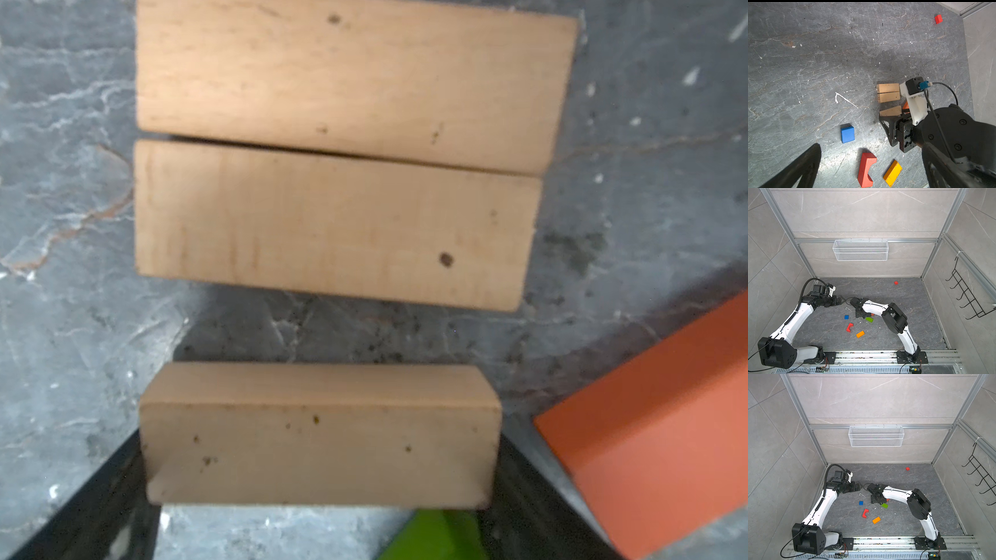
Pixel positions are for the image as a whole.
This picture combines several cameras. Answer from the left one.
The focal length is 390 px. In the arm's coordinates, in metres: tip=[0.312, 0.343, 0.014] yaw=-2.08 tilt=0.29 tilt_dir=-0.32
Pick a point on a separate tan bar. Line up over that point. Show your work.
Separate tan bar: at (317, 432)
Going straight down, the gripper lands at: (319, 443)
Gap right in the picture ≈ 0.000 m
Gap up in the picture ≈ 0.013 m
Picture right, in the arm's axes = (cos(yaw), sin(yaw)) = (cos(-2.08), sin(-2.08)) = (-0.487, -0.873)
Picture up, in the arm's axes = (-sin(yaw), cos(yaw)) = (0.873, -0.487)
Move = gap right * picture right + gap up * picture up = 0.000 * (-0.487, -0.873) + 0.013 * (0.873, -0.487) = (0.011, -0.006) m
New position = tip + move = (0.312, 0.343) + (0.011, -0.006) = (0.323, 0.337) m
Distance to move = sqrt(0.011^2 + (-0.006)^2) = 0.013 m
Lined up already (within 0.02 m)? 0.013 < 0.02, so yes
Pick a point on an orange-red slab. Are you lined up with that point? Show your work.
Orange-red slab: at (715, 415)
Going straight down, the gripper lands at: (319, 443)
Gap right in the picture ≈ 0.079 m
Gap up in the picture ≈ 0.018 m
Picture right, in the arm's axes = (cos(yaw), sin(yaw)) = (cos(-2.08), sin(-2.08)) = (-0.487, -0.873)
Picture up, in the arm's axes = (-sin(yaw), cos(yaw)) = (0.873, -0.487)
Move = gap right * picture right + gap up * picture up = 0.079 * (-0.487, -0.873) + 0.018 * (0.873, -0.487) = (-0.023, -0.078) m
New position = tip + move = (0.312, 0.343) + (-0.023, -0.078) = (0.289, 0.265) m
Distance to move = sqrt((-0.023)^2 + (-0.078)^2) = 0.081 m
Lined up (within 0.02 m)? 0.081 >= 0.02, so no
